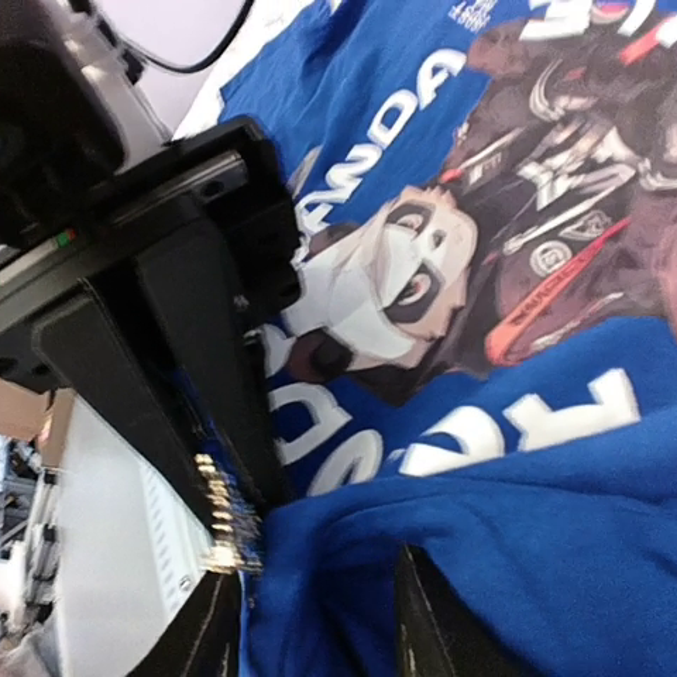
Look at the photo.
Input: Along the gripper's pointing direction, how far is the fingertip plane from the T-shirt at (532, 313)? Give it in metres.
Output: I'd say 0.055 m.
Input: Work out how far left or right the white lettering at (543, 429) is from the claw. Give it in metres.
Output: It's 0.049 m to the right.
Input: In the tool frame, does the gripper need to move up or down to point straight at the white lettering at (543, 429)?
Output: To aim directly at the white lettering at (543, 429), the end effector must shift, in its own frame, up.
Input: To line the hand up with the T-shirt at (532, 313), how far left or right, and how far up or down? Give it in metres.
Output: Move the gripper 0.062 m to the right and 0.037 m up.
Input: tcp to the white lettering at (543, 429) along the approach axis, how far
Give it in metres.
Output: That'd be 0.014 m.
